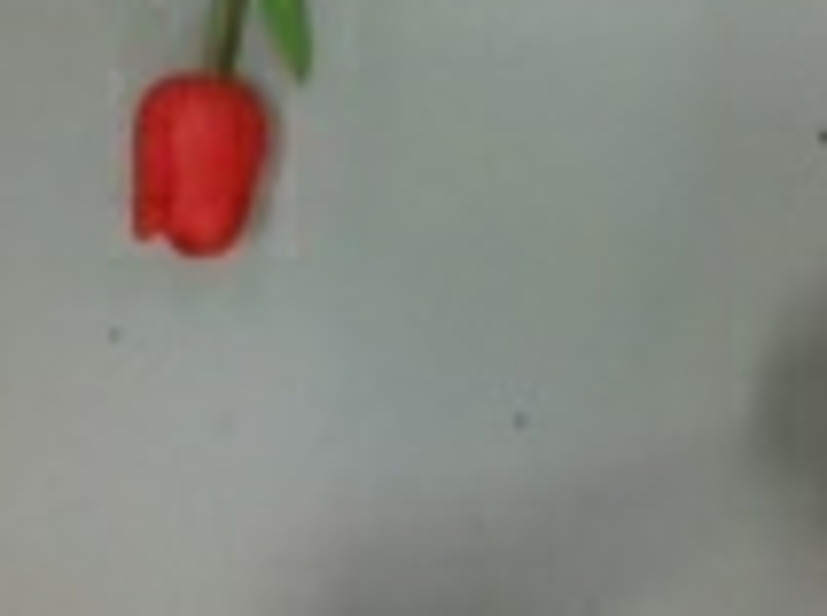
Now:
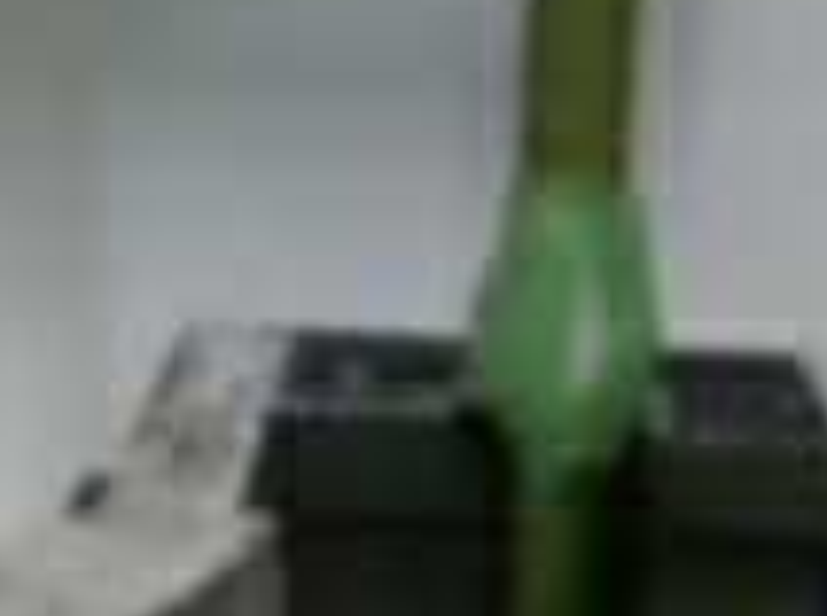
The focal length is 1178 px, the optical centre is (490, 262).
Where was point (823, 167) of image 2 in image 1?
out of view
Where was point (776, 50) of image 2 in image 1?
out of view
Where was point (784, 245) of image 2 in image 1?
out of view
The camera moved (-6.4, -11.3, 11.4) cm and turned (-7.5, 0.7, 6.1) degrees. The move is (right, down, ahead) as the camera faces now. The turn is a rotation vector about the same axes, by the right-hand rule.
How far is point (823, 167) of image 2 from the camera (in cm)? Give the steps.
Same point in image 1: out of view, so can't triangulate
Depth ≈ 18.3 cm
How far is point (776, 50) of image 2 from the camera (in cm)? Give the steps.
Same point in image 1: out of view, so can't triangulate
Depth ≈ 17.4 cm
